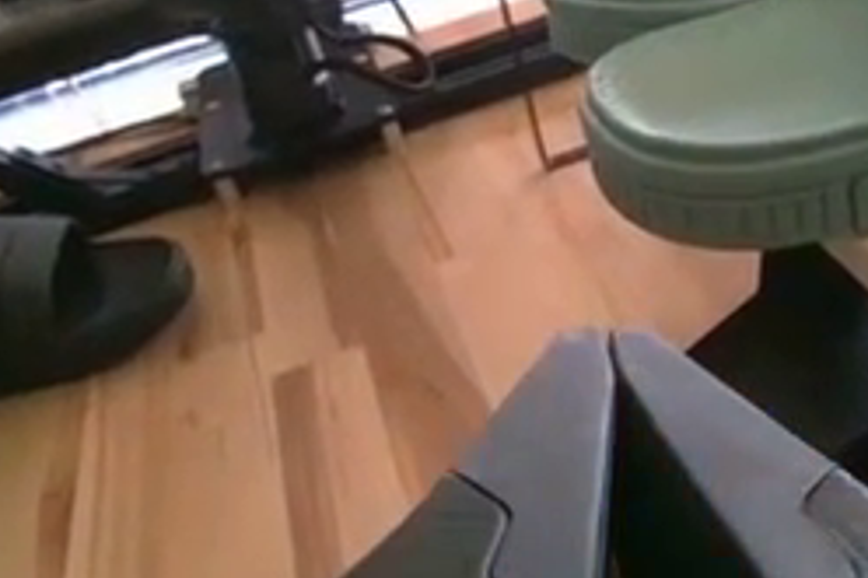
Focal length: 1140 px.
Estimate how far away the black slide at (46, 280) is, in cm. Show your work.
Actual size ~ 8.6 cm
Endpoints: (41, 217), (56, 381)
Apparent size = sqrt((56 - 41)**2 + (381 - 217)**2) = 165 px
Distance from the camera = focal length * actual size / apparent size = 1140 * 8.6 / 165 = 59.4 cm
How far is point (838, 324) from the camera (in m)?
0.410
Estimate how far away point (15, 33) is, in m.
0.948
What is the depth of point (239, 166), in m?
0.691
